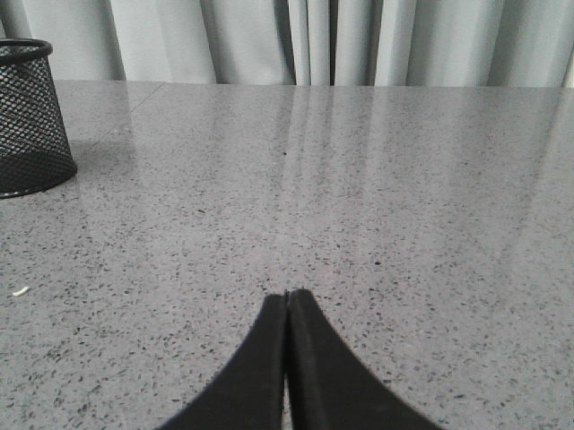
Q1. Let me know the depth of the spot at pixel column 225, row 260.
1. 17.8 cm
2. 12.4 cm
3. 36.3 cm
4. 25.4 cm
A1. 4.

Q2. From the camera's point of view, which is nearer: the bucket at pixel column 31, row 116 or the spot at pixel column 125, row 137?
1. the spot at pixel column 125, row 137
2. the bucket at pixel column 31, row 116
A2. 2.

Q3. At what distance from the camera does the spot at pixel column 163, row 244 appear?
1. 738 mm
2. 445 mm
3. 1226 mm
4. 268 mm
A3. 4.

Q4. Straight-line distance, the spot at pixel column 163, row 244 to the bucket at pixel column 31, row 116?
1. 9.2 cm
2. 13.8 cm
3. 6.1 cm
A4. 2.

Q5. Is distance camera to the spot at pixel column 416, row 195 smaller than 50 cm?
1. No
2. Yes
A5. 2.

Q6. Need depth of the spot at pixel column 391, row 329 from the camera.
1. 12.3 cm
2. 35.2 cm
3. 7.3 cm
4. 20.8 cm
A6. 4.

